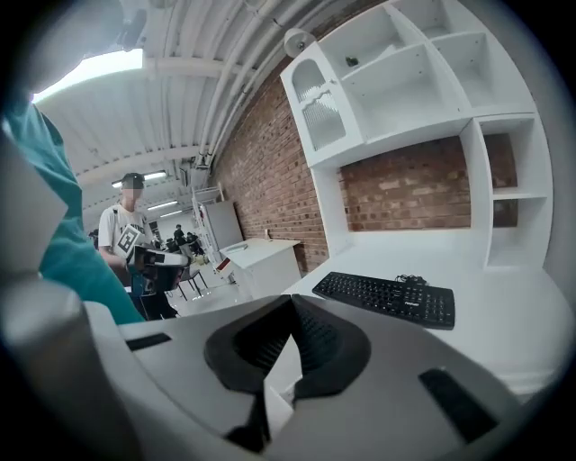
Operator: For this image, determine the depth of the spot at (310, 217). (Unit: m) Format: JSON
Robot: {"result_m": 1.19}
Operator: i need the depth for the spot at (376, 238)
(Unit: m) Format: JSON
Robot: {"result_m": 0.72}
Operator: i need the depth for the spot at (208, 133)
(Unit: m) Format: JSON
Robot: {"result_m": 1.68}
